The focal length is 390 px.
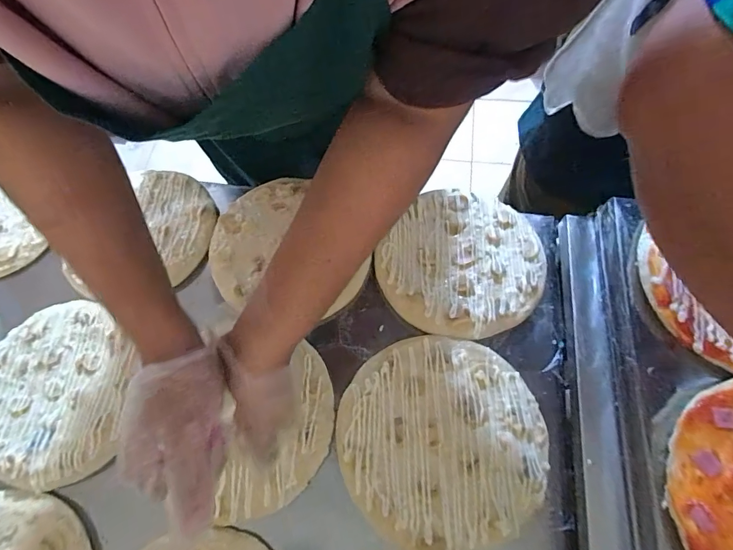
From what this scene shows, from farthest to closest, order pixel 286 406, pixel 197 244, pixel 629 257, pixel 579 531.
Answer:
pixel 197 244
pixel 629 257
pixel 579 531
pixel 286 406

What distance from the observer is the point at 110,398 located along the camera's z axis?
41.8 centimetres

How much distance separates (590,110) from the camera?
21.14 inches

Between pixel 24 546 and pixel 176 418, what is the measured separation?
30.2cm

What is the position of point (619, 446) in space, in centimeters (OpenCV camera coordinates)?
(23.7, 16.1, 37.8)

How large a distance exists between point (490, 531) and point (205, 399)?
0.940 feet

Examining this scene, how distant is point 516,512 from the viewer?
0.371 m

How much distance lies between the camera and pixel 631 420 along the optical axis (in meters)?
0.372

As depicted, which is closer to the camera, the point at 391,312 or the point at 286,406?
the point at 286,406

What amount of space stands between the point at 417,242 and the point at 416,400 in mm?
190

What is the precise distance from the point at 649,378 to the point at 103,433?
0.539m

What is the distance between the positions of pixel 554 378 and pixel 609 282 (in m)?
0.119

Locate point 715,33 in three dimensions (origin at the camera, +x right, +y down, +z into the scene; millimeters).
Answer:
(146, -101, 170)

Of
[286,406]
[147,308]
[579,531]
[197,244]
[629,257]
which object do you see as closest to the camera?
[147,308]

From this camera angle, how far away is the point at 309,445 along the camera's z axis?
0.395 meters

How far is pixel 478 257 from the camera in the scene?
484 mm

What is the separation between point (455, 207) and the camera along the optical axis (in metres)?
0.508

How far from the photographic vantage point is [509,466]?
0.386 m

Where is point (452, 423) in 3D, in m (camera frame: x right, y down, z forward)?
(0.087, 0.152, 0.405)

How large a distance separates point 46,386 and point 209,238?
24.3cm

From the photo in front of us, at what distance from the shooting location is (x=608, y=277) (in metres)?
0.434

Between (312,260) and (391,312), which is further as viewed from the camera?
(391,312)

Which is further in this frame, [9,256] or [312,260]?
[9,256]
